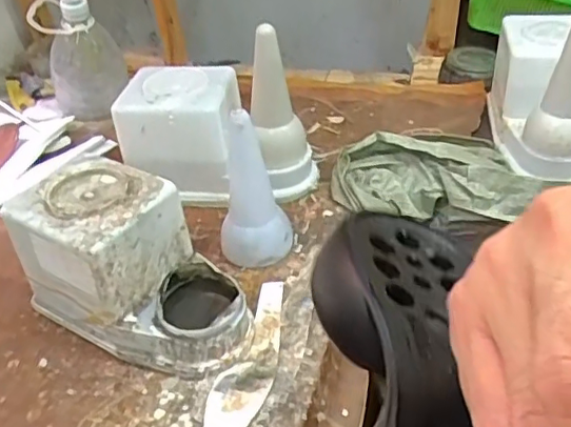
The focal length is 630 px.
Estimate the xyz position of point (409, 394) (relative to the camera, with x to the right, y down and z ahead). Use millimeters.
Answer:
(39, 57, 196)

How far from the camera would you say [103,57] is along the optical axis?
0.82m

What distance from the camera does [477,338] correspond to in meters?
0.16

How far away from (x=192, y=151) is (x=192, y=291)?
16.6 cm

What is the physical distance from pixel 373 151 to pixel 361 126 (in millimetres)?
94

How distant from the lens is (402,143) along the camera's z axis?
2.259 feet

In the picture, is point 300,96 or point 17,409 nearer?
point 17,409

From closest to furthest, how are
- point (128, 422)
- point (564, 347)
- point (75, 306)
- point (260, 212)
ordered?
point (564, 347), point (128, 422), point (75, 306), point (260, 212)

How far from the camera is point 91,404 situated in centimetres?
48.4

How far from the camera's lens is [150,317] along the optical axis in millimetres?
503

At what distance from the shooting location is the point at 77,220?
0.48 m

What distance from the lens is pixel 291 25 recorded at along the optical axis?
4.465 feet

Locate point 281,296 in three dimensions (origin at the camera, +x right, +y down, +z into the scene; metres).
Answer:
(-0.003, 0.074, 0.557)

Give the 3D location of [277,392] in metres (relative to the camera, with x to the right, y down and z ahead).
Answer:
(-0.006, 0.138, 0.481)

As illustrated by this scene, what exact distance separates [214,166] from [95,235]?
0.20 m

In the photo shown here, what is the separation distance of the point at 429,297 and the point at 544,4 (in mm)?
661

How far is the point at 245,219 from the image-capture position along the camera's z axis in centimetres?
58.6

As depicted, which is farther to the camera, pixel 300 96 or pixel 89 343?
pixel 300 96

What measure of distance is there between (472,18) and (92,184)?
0.62 m

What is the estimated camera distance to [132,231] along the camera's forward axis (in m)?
0.48

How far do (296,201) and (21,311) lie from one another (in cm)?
28.7

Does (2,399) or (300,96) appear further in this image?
(300,96)

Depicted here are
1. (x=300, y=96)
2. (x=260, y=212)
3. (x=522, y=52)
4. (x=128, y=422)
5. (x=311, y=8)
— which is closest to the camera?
(x=128, y=422)
